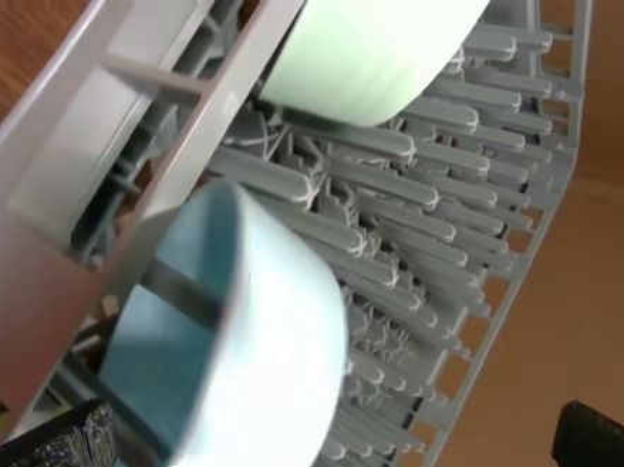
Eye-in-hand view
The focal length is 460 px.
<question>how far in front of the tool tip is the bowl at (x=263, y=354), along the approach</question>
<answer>That'd be 22 mm.</answer>
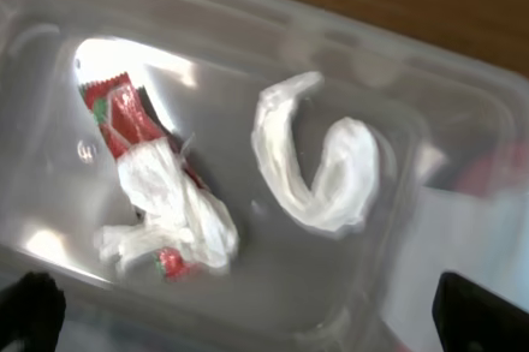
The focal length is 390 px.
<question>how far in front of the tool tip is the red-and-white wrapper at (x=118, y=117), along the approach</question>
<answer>That'd be 153 mm.</answer>
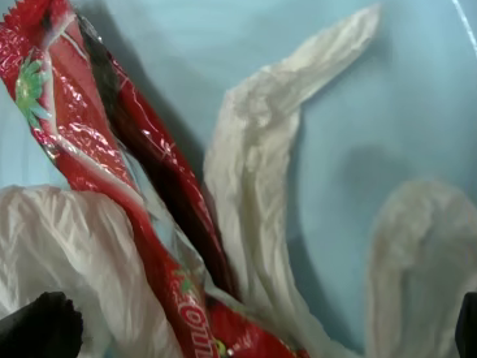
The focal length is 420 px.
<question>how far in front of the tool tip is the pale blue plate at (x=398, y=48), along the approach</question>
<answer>That'd be 46 mm.</answer>
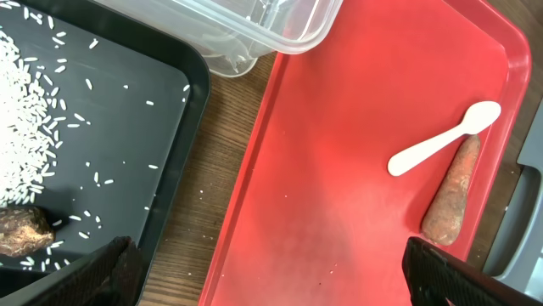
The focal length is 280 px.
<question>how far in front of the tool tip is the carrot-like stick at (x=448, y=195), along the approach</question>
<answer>That'd be 175 mm.</answer>
